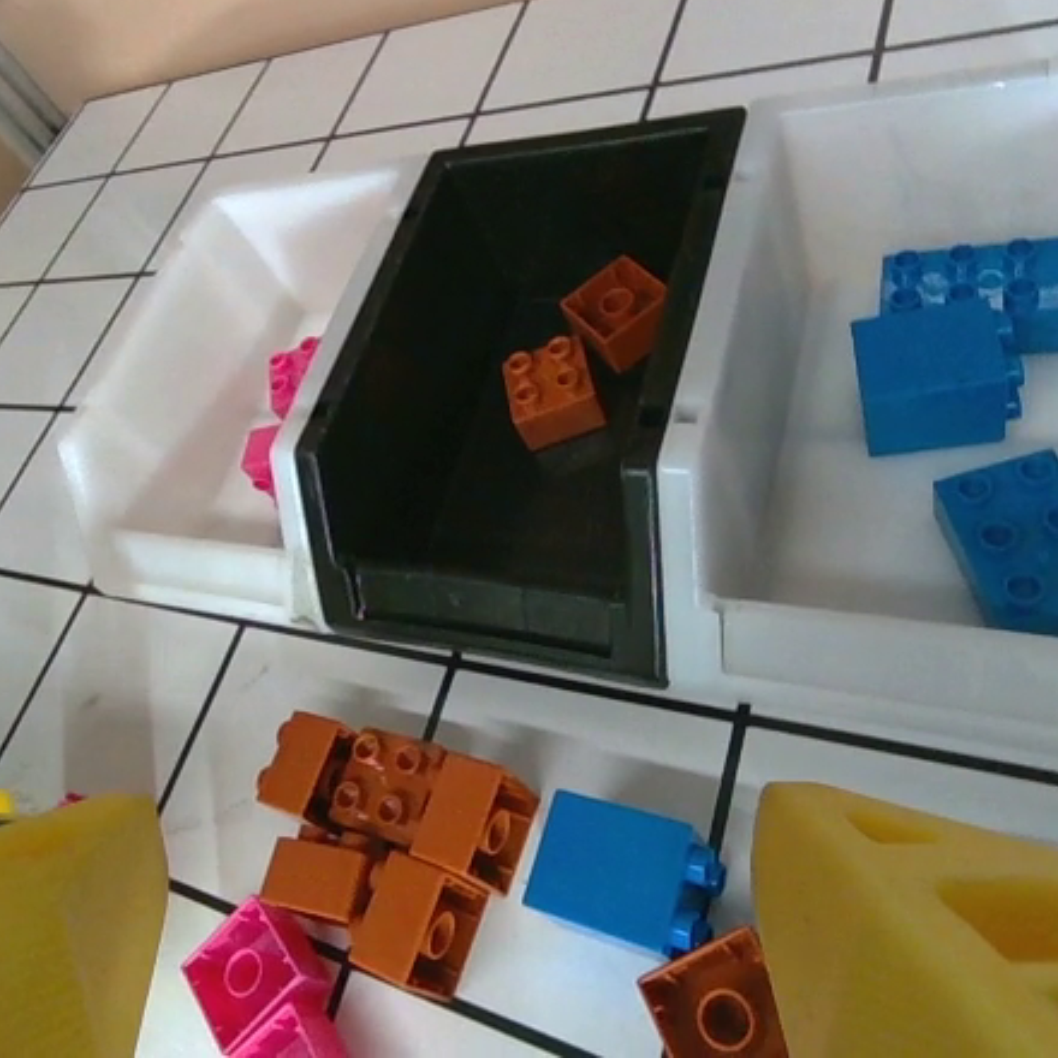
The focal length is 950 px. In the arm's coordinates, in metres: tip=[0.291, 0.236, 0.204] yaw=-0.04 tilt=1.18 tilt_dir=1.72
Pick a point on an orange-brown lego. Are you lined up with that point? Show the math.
Orange-brown lego: pixel (708, 999)
Where the gripper would land if it went straight down: below the picture
Offset right in the picture: about -0.012 m
Offset up in the picture: about 0.015 m
Picture right, in the arm's axes = (cos(yaw), sin(yaw)) = (cos(-0.04), sin(-0.04)) = (0.999, -0.040)
Picture up, in the arm's axes = (-sin(yaw), cos(yaw)) = (0.040, 0.999)
Move = offset right * picture right + offset up * picture up = -0.012 * (0.999, -0.040) + 0.015 * (0.040, 0.999) = (-0.011, 0.015) m
New position = tip + move = (0.291, 0.236) + (-0.011, 0.015) = (0.280, 0.251) m
Distance to move = sqrt((-0.011)^2 + 0.015^2) = 0.019 m
Lined up (within 0.02 m)? 0.019 < 0.02, so yes
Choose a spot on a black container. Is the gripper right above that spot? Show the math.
Black container: pixel (462, 539)
Where the gripper would land if it went straight down: below the picture
Offset right in the picture: about -0.076 m
Offset up in the picture: about 0.177 m
Picture right, in the arm's axes = (cos(yaw), sin(yaw)) = (cos(-0.04), sin(-0.04)) = (0.999, -0.040)
Picture up, in the arm's axes = (-sin(yaw), cos(yaw)) = (0.040, 0.999)
Move = offset right * picture right + offset up * picture up = -0.076 * (0.999, -0.040) + 0.177 * (0.040, 0.999) = (-0.069, 0.180) m
New position = tip + move = (0.291, 0.236) + (-0.069, 0.180) = (0.222, 0.416) m
Distance to move = sqrt((-0.069)^2 + 0.180^2) = 0.193 m
Lined up (within 0.02 m)? 0.193 >= 0.02, so no
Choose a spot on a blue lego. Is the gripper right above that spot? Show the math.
Blue lego: pixel (938, 373)
Where the gripper would land if it went straight down: below the picture
Offset right in the picture: about 0.088 m
Offset up in the picture: about 0.165 m
Picture right, in the arm's axes = (cos(yaw), sin(yaw)) = (cos(-0.04), sin(-0.04)) = (0.999, -0.040)
Picture up, in the arm's axes = (-sin(yaw), cos(yaw)) = (0.040, 0.999)
Move = offset right * picture right + offset up * picture up = 0.088 * (0.999, -0.040) + 0.165 * (0.040, 0.999) = (0.095, 0.161) m
New position = tip + move = (0.291, 0.236) + (0.095, 0.161) = (0.386, 0.397) m
Distance to move = sqrt(0.095^2 + 0.161^2) = 0.187 m
Lined up (within 0.02 m)? 0.187 >= 0.02, so no
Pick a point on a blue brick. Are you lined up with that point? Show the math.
Blue brick: pixel (1039, 563)
Where the gripper would land if it went straight down: below the picture
Offset right in the picture: about 0.093 m
Offset up in the picture: about 0.106 m
Picture right, in the arm's axes = (cos(yaw), sin(yaw)) = (cos(-0.04), sin(-0.04)) = (0.999, -0.040)
Picture up, in the arm's axes = (-sin(yaw), cos(yaw)) = (0.040, 0.999)
Move = offset right * picture right + offset up * picture up = 0.093 * (0.999, -0.040) + 0.106 * (0.040, 0.999) = (0.097, 0.102) m
New position = tip + move = (0.291, 0.236) + (0.097, 0.102) = (0.388, 0.338) m
Distance to move = sqrt(0.097^2 + 0.102^2) = 0.141 m
Lined up (within 0.02 m)? 0.141 >= 0.02, so no
